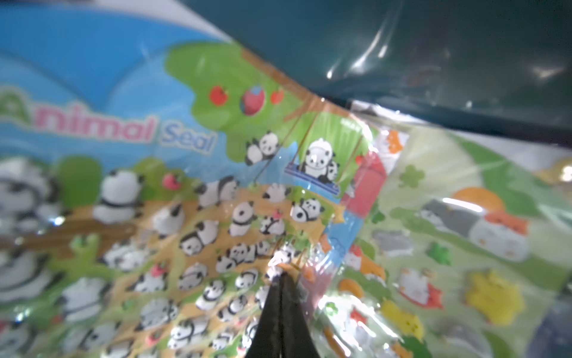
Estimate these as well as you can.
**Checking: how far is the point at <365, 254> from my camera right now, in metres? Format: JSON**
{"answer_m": 0.084}

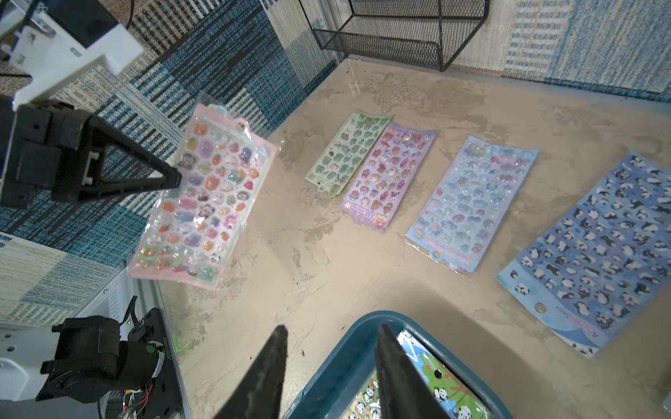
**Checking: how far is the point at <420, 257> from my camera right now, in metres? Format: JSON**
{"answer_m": 0.331}

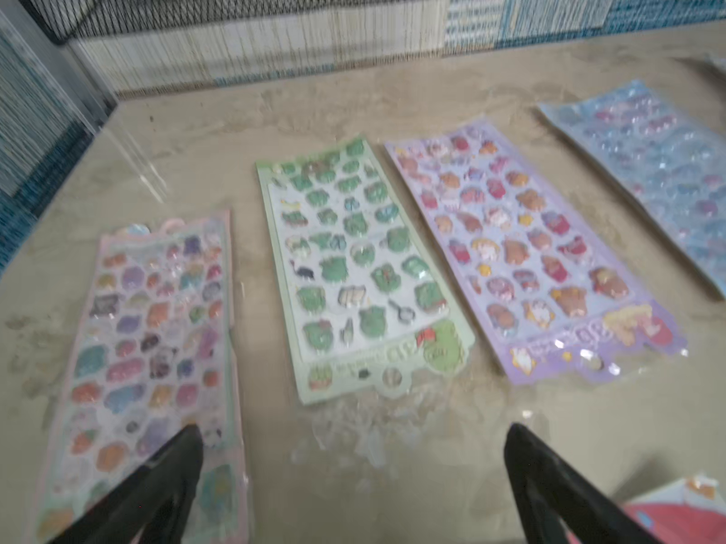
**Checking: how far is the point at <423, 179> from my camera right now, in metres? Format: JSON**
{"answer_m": 0.234}

